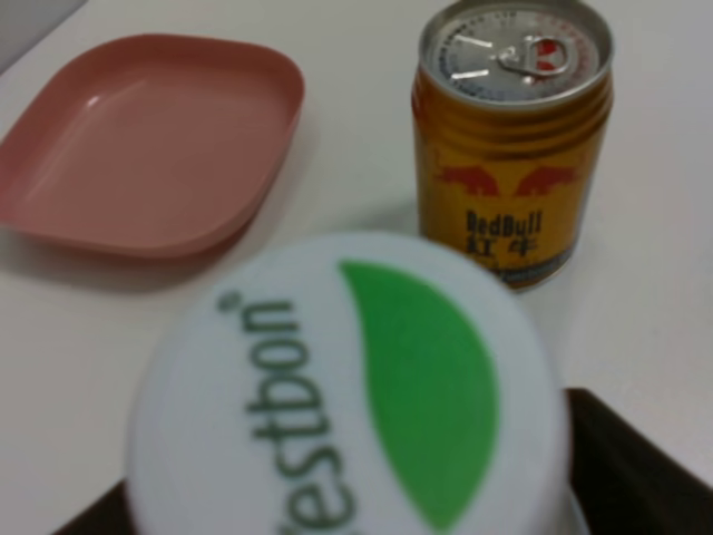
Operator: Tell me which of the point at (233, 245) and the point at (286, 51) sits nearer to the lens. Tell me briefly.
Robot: The point at (233, 245) is nearer.
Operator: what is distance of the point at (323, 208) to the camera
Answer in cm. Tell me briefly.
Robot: Roughly 27.2cm from the viewpoint.
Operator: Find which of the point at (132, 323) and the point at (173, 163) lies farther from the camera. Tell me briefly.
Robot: That would be the point at (173, 163).
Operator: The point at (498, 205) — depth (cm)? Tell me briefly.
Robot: Somewhere near 20.1cm.
